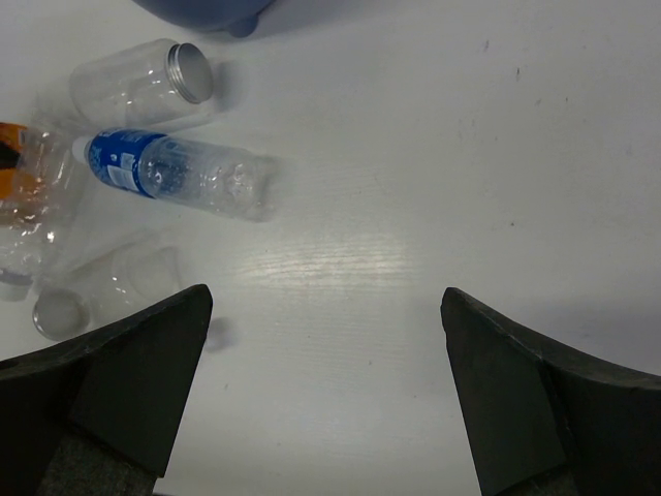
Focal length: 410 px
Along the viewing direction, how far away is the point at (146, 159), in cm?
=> approx. 35.6 centimetres
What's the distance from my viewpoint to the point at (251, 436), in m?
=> approx. 0.371 metres
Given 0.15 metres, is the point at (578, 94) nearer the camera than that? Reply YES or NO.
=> NO
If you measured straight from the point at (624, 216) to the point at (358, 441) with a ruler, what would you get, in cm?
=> approx. 26.9 centimetres
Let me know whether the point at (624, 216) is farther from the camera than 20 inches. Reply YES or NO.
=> NO
